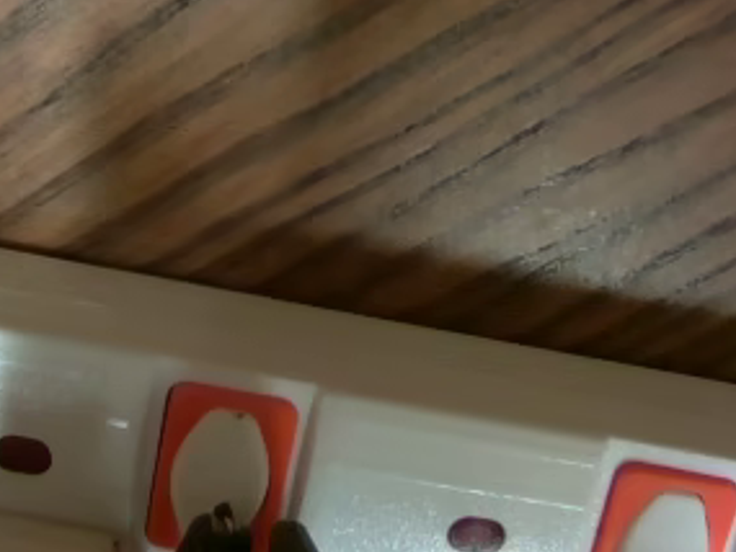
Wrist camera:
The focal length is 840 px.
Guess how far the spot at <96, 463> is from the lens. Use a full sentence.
The spot at <96, 463> appears at a camera distance of 9.6 cm.
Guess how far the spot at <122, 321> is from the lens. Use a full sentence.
The spot at <122, 321> appears at a camera distance of 9.9 cm.
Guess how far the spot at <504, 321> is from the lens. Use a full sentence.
The spot at <504, 321> appears at a camera distance of 11.7 cm.
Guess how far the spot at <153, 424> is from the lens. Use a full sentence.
The spot at <153, 424> appears at a camera distance of 9.6 cm.
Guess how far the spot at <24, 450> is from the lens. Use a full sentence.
The spot at <24, 450> appears at a camera distance of 9.5 cm.
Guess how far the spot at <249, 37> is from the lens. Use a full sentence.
The spot at <249, 37> appears at a camera distance of 9.5 cm.
